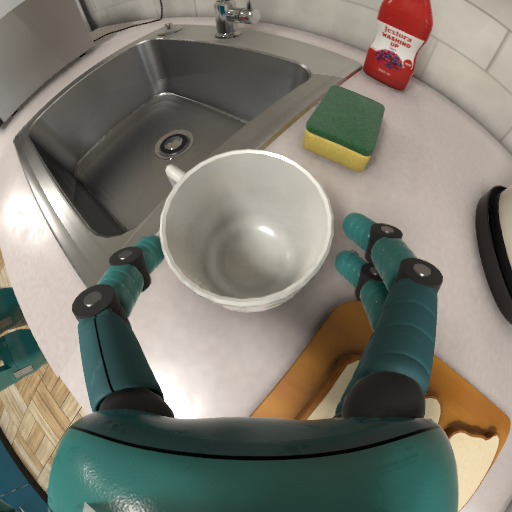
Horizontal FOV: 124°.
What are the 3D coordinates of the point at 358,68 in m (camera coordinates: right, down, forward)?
(0.165, -0.302, 0.271)

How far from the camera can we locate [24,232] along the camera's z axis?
0.195m

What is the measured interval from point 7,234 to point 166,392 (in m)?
0.312

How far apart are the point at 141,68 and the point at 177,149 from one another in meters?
0.289

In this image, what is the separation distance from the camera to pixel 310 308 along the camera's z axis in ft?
0.539

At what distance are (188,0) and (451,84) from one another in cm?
68.3

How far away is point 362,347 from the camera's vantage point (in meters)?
0.148

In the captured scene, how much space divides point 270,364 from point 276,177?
0.405 ft

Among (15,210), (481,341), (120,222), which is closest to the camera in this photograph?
(481,341)

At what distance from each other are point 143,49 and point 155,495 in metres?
0.698

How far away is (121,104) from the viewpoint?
44.8 centimetres

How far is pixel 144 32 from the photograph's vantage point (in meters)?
0.393

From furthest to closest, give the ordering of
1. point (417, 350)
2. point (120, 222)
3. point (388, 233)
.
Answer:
point (120, 222) → point (388, 233) → point (417, 350)

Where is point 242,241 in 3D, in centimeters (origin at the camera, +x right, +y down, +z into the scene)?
(-1.0, -1.1, 17.6)

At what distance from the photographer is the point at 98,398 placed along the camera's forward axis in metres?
0.042

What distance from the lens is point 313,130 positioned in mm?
182

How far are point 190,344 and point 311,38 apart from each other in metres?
0.544

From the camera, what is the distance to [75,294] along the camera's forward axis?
0.170 m

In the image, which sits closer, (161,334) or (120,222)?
(161,334)

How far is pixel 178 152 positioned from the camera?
1.409ft

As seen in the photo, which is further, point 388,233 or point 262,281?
point 262,281

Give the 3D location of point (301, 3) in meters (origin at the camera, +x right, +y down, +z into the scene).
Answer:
(0.092, -0.510, 0.274)

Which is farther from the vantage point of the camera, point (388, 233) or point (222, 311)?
point (222, 311)
